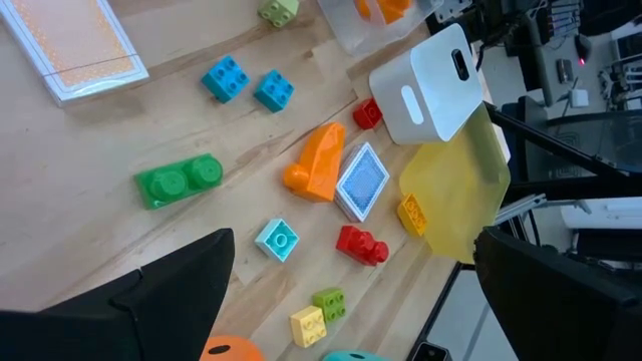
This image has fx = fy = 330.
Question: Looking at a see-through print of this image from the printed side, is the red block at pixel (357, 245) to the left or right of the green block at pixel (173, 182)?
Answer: right

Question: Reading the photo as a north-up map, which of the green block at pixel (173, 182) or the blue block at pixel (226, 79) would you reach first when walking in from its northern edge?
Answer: the blue block

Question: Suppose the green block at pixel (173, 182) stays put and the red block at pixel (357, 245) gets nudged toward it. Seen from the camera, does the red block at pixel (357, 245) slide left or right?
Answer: left

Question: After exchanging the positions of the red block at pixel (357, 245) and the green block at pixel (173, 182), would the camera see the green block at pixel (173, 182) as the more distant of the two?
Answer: yes

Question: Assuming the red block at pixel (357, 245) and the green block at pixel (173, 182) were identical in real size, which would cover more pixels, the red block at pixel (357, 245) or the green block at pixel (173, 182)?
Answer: the green block

